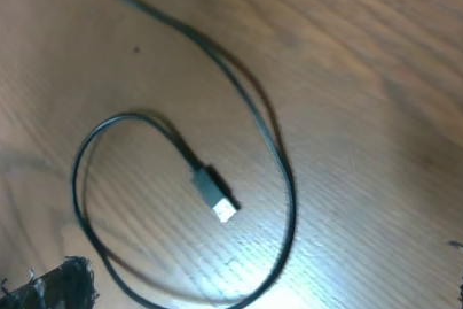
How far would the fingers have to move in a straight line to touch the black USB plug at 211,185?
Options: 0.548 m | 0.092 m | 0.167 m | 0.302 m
0.167 m
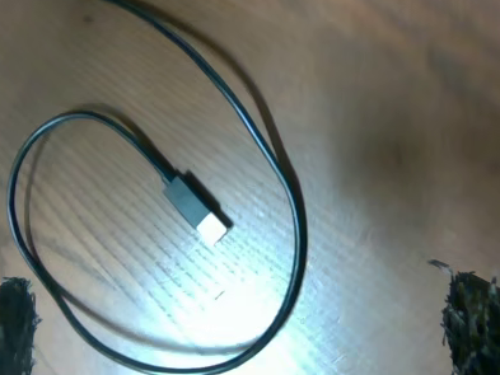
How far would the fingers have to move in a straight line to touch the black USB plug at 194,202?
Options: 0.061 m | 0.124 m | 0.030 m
0.124 m
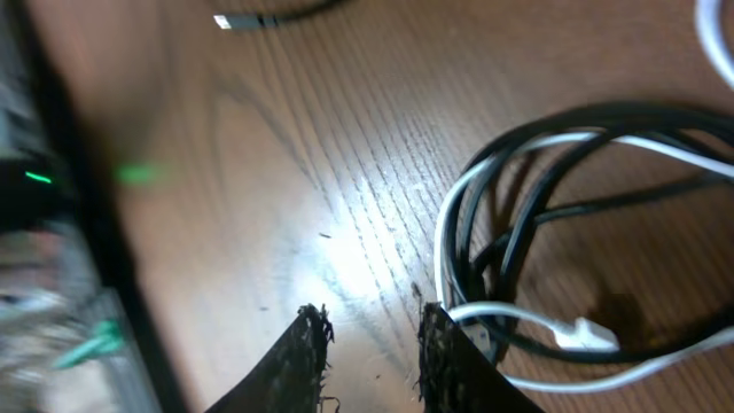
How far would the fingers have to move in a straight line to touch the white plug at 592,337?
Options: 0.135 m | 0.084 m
0.084 m
